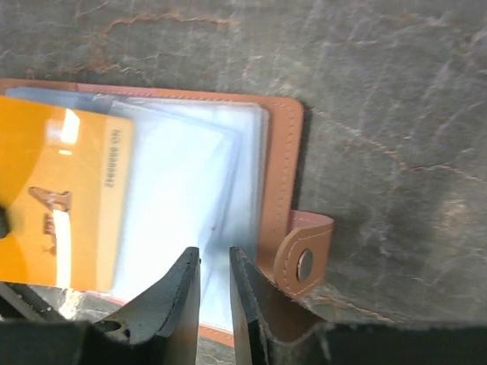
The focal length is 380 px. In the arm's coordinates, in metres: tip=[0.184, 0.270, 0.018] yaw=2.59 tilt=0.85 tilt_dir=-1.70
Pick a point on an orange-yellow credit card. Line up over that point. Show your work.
Orange-yellow credit card: at (57, 149)
Spot straight below the gripper: (220, 252)
Error right in the image ≈ -0.057 m
Error up in the image ≈ 0.041 m
Image right, in the arm's axes = (cos(yaw), sin(yaw)) = (cos(2.59), sin(2.59)) = (-0.852, 0.524)
Image up, in the arm's axes = (-sin(yaw), cos(yaw)) = (-0.524, -0.852)
Move = error right * image right + error up * image up = -0.057 * (-0.852, 0.524) + 0.041 * (-0.524, -0.852) = (0.027, -0.065) m
Goal = tip + move = (0.184, 0.270) + (0.027, -0.065) = (0.211, 0.205) m
Distance to move = sqrt(0.027^2 + (-0.065)^2) = 0.070 m
Lined up to begin with (within 0.02 m)? 0.070 >= 0.02, so no
